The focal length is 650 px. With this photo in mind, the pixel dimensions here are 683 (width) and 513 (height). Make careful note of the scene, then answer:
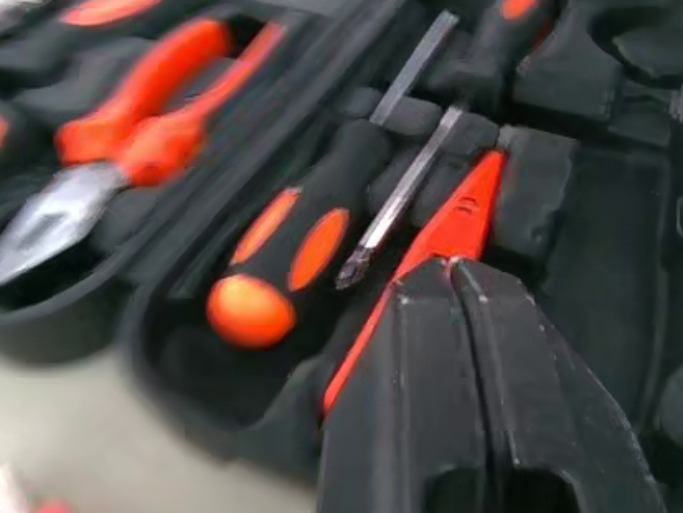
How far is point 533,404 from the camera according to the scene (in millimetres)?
62

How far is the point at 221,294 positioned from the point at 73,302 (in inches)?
1.41

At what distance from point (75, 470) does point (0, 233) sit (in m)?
0.071

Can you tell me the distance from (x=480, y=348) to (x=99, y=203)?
0.151 m

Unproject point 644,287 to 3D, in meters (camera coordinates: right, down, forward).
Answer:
(0.086, 0.009, 0.177)

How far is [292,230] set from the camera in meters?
0.178

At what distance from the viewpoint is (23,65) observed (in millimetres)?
240

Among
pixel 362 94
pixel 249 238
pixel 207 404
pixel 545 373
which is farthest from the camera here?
pixel 362 94

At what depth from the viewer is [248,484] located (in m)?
0.156

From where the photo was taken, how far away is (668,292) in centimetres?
17.4

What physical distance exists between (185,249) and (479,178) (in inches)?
3.42

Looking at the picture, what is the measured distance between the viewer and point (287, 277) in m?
0.169

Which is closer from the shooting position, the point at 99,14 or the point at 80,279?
the point at 80,279

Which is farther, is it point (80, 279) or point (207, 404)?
point (80, 279)

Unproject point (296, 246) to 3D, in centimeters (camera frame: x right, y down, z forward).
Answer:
(-1.2, -0.3, 17.4)

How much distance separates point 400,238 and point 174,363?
0.072 meters

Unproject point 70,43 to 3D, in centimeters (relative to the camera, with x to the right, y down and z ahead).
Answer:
(-10.0, -7.9, 24.7)

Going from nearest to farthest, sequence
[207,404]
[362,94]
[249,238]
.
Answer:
[207,404]
[249,238]
[362,94]

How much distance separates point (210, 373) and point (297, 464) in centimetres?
3.7

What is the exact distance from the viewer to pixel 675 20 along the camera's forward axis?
0.254m

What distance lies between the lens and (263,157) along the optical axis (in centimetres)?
19.5

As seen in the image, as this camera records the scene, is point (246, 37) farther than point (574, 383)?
Yes

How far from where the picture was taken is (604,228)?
0.194 meters
